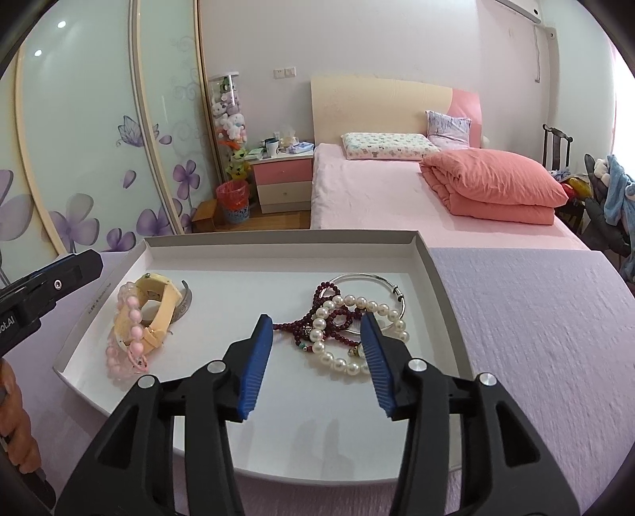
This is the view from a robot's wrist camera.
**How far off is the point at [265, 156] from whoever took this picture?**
167.2 cm

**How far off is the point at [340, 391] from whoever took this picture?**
14.2 cm

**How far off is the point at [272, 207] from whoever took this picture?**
186.9 cm

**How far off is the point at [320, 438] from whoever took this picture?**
11.7 cm

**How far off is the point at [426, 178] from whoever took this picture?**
118.2 cm

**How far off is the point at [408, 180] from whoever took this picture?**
120.2 cm

